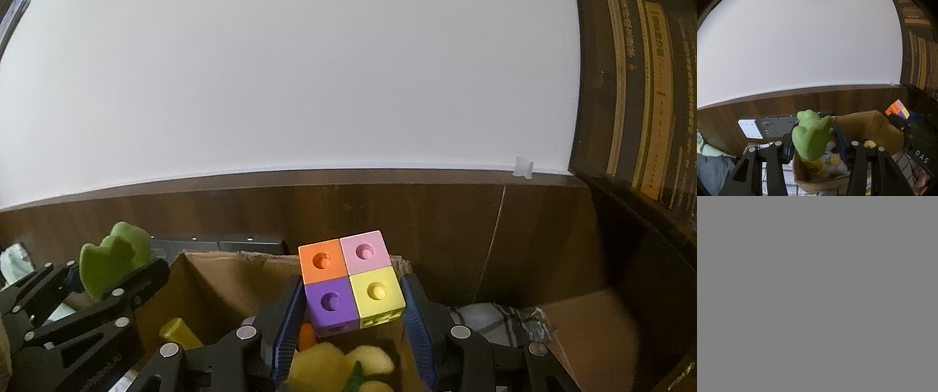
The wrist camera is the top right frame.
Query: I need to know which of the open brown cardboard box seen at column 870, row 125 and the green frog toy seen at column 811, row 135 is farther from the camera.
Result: The open brown cardboard box.
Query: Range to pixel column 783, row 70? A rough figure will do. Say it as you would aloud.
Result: Twenty-five centimetres.
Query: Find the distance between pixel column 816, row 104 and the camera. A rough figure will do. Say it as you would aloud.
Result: Twenty-six centimetres.
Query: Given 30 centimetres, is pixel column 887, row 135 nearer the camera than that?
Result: Yes.
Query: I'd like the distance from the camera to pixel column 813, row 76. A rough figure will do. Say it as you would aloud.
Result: Twenty-seven centimetres.
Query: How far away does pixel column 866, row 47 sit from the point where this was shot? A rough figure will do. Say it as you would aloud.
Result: Twenty-four centimetres.
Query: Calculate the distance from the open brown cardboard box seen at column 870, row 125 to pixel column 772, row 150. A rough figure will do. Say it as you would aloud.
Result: Twenty-eight centimetres.
